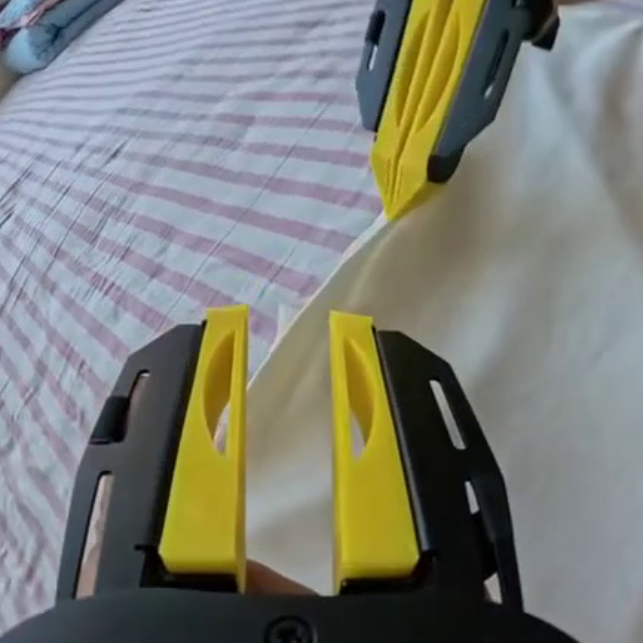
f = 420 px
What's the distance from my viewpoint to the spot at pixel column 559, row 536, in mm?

Depth: 240 millimetres.

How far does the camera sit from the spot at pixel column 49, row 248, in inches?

The depth is 26.2 inches.

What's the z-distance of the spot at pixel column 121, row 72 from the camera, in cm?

It's about 99.0 centimetres away.

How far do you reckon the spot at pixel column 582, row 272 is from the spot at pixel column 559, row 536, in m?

I'd say 0.204 metres.

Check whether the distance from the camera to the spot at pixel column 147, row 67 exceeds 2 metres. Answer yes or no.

No.

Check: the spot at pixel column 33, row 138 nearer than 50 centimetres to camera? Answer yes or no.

No.

